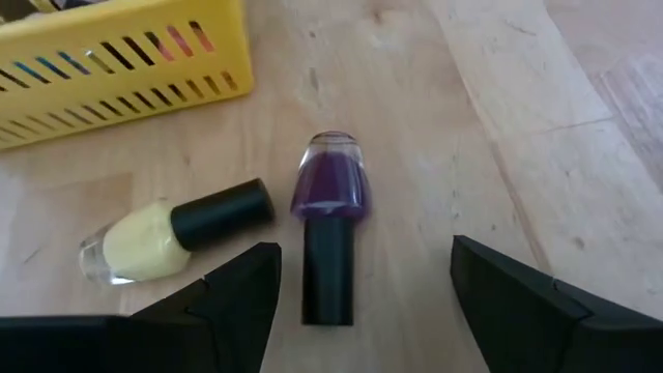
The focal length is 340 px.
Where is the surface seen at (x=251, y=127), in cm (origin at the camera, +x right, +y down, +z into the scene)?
(-3.3, -2.4, 13.2)

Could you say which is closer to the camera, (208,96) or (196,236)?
(196,236)

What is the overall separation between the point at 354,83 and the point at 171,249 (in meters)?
0.090

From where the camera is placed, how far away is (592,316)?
59 millimetres

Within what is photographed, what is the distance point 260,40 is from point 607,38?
0.140 metres

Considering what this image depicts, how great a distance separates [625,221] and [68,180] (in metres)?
0.200

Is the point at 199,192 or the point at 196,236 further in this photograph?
the point at 199,192

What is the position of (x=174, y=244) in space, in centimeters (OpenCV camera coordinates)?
(-4.9, 1.7, 10.3)

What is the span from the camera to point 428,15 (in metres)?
0.143

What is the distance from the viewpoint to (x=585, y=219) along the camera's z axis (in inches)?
4.09

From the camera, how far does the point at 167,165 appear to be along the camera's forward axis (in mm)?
131

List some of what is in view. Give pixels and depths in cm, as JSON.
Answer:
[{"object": "purple nail polish bottle", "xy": [330, 224], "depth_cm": 9.9}, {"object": "yellow bin", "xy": [114, 52], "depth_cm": 10.5}]

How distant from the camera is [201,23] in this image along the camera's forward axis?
3.90 inches

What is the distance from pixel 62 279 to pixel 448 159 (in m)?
0.143

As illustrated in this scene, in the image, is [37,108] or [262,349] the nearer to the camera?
[262,349]

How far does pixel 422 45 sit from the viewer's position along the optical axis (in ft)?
0.450

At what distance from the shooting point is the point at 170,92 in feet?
0.418

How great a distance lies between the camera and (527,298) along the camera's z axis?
0.226 ft
